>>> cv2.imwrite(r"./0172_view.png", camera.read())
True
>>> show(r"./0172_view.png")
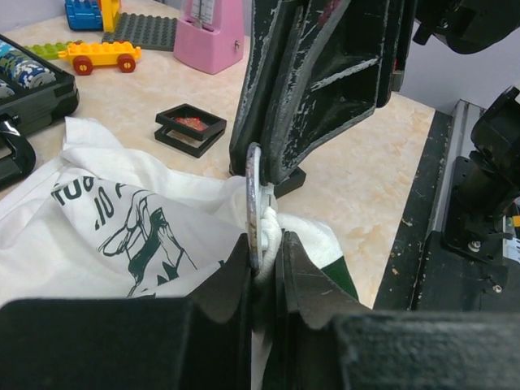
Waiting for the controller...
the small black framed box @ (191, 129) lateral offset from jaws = 10 cm to the left
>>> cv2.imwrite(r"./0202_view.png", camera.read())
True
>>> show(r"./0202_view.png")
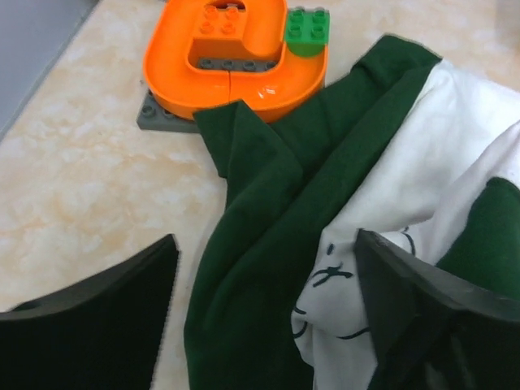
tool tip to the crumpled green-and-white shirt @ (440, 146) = 11 cm
